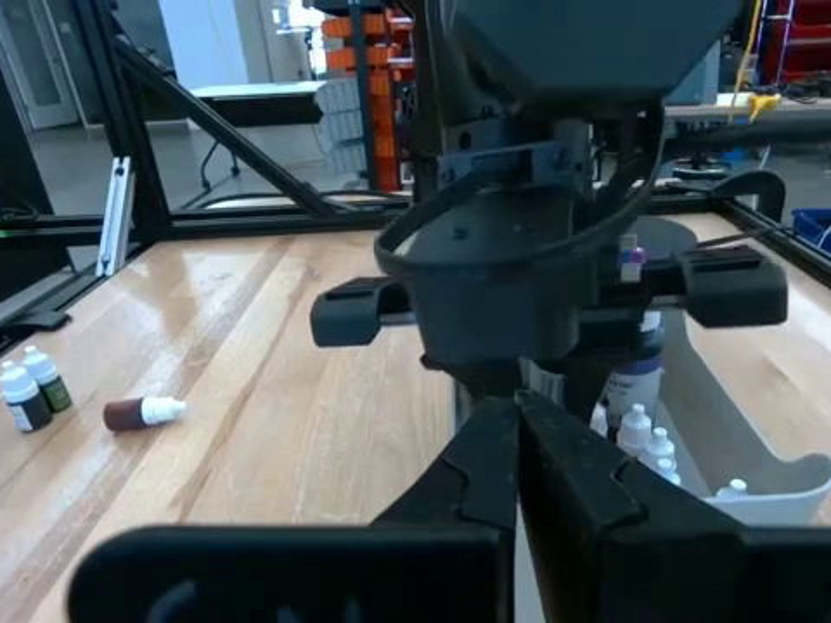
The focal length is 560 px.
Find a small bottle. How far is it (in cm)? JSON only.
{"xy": [25, 398], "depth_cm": 36.0}
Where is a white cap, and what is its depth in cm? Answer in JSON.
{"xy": [163, 409], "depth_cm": 36.4}
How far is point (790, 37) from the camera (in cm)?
351.6
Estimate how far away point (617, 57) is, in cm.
12.6
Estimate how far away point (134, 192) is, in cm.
66.7
